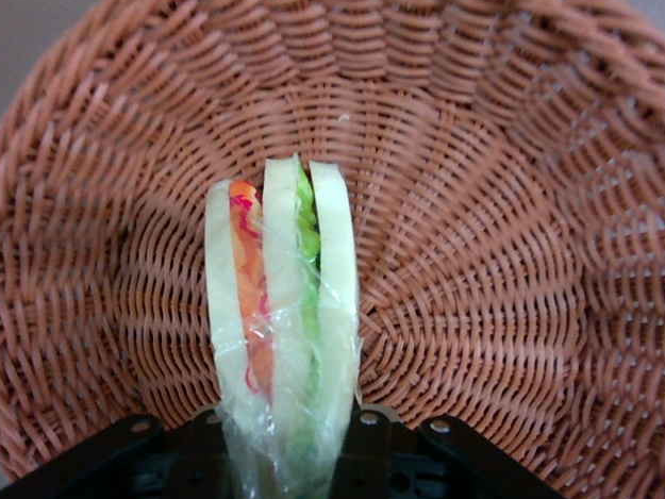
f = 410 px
Find the distance between the sandwich at x=284, y=334 and the camera.
(A) 24cm (B) 13cm
(B) 13cm
What's the range from the camera to the surface at x=15, y=27?
(A) 19cm (B) 40cm (C) 9cm
(A) 19cm
Which lies at the greater depth: the surface at x=420, y=27 or the surface at x=533, y=214?
(A) the surface at x=420, y=27 (B) the surface at x=533, y=214
(B) the surface at x=533, y=214
I need to know if the surface at x=94, y=247 is closer than 30cm to the camera.
(A) Yes (B) No
(A) Yes
The surface at x=652, y=160 vs the surface at x=132, y=469: how much deeper into the scene is the first?
(A) 5cm (B) 3cm (C) 2cm
(B) 3cm
